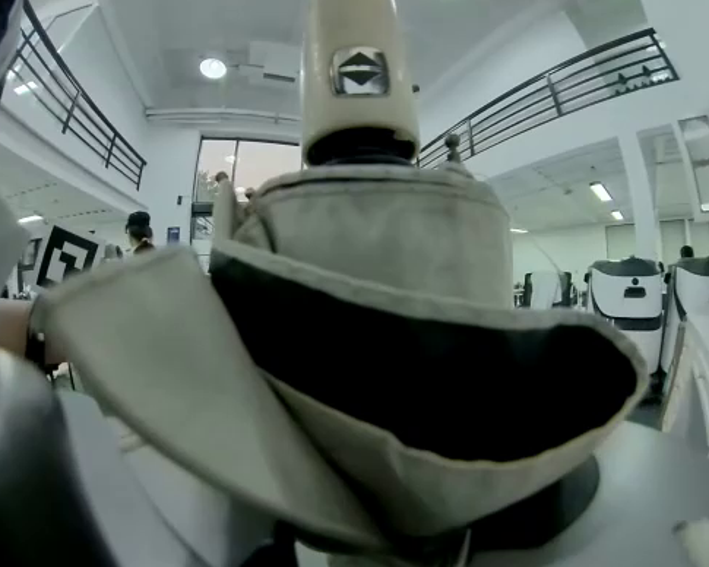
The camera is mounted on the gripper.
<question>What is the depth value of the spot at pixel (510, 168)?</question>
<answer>That's 223.8 centimetres.</answer>
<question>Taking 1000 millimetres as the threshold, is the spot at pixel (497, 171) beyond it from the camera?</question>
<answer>Yes.</answer>
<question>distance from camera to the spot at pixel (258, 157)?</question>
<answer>505.2 centimetres from the camera.</answer>
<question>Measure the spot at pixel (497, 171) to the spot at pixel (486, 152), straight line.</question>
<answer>Roughly 40.8 centimetres.</answer>
